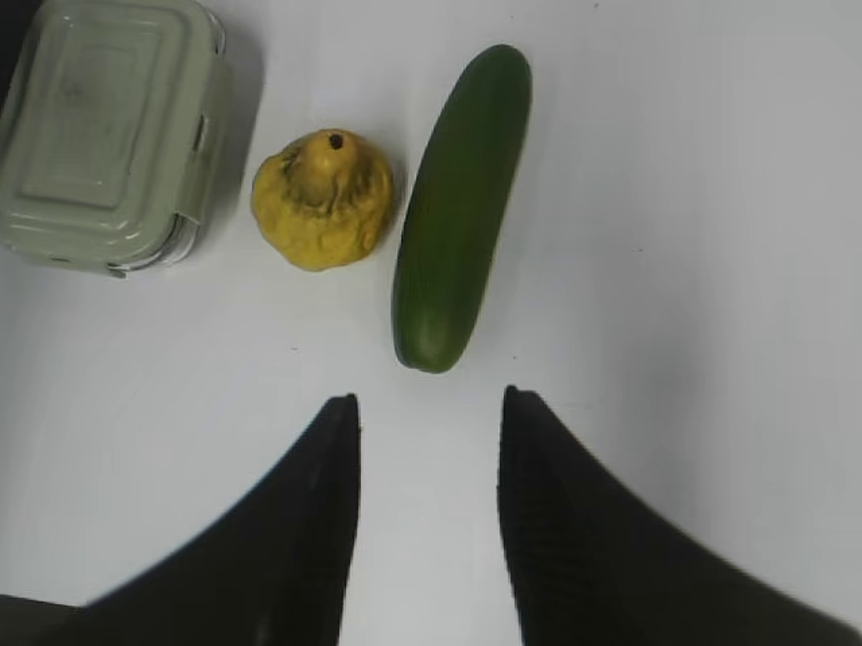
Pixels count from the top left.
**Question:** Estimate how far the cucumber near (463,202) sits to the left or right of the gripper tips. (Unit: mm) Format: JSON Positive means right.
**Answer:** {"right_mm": 21}

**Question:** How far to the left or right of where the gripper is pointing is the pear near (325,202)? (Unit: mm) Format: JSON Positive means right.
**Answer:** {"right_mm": -42}

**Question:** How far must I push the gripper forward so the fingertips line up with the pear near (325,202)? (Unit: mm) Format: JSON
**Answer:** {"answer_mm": 188}

